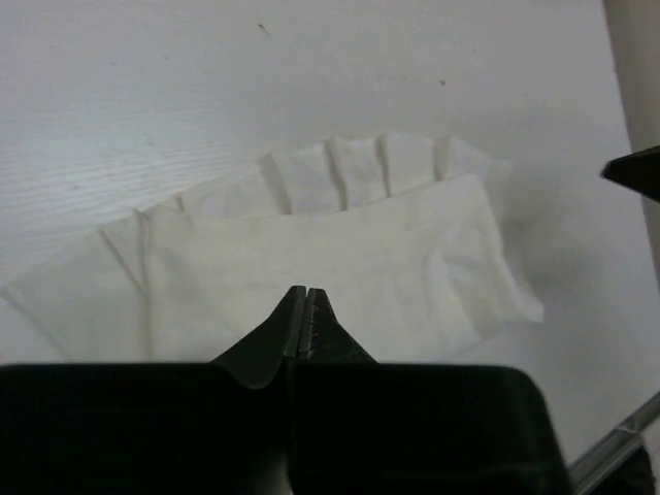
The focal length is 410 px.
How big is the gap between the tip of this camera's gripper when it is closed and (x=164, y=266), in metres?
0.169

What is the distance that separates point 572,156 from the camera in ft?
1.760

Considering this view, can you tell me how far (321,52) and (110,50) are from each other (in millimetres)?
171

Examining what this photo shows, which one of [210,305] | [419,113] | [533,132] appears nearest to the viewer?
[210,305]

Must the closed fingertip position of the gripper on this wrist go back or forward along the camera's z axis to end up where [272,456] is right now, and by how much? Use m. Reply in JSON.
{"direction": "back", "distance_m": 0.086}

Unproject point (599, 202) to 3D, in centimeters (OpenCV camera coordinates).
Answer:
(39.0, -6.9, 56.3)

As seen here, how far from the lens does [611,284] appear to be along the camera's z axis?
56.3cm

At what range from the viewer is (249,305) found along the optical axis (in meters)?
0.310

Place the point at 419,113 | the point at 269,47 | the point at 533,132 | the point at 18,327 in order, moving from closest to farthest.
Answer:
the point at 18,327 → the point at 269,47 → the point at 419,113 → the point at 533,132

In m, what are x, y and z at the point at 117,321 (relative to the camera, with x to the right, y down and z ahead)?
(-0.136, 0.046, 0.266)

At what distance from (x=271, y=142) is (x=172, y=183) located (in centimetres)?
8.6

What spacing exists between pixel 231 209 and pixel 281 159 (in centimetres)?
6.1

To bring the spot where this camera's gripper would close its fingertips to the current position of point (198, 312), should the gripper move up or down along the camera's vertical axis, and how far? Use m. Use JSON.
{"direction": "down", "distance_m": 0.027}

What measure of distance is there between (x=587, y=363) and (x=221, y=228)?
50.2 centimetres

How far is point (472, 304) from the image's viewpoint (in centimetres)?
42.6

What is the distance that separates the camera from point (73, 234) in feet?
0.850

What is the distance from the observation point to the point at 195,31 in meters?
0.306

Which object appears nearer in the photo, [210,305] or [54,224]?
[54,224]

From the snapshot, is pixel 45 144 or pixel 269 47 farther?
pixel 269 47

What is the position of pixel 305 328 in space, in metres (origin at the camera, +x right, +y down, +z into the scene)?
(-0.004, 0.019, 0.102)

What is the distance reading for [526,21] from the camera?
508 mm

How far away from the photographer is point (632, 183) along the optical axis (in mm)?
304

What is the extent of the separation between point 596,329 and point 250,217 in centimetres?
49.7

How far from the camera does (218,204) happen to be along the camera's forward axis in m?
0.304

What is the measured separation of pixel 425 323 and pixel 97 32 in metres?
0.356

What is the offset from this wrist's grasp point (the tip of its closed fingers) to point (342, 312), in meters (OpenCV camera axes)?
(0.023, 0.036, 0.198)

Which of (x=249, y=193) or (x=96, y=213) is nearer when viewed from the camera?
(x=96, y=213)
